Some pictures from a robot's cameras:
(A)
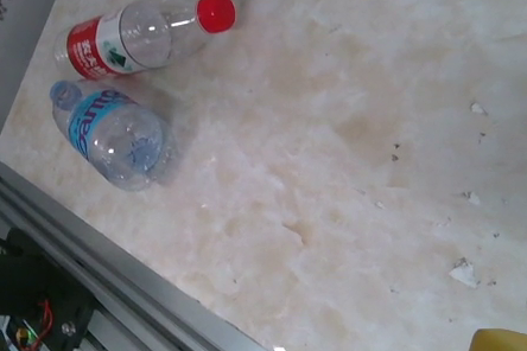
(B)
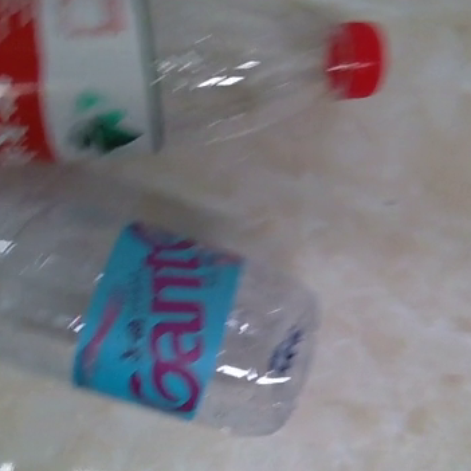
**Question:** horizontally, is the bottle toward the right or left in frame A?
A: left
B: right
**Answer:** A: left

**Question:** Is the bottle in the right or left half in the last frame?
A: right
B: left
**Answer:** B: left

